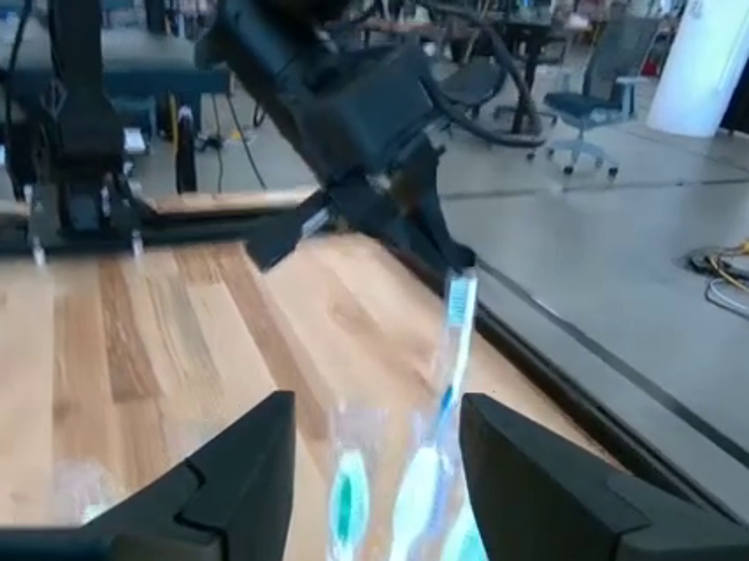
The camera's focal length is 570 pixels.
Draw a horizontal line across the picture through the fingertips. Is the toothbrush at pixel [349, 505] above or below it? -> below
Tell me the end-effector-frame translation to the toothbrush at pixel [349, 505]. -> 0.2 cm to the left, 7.3 cm down, 6.4 cm forward
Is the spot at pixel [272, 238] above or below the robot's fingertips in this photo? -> above
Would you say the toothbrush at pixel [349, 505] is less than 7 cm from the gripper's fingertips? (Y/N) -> N
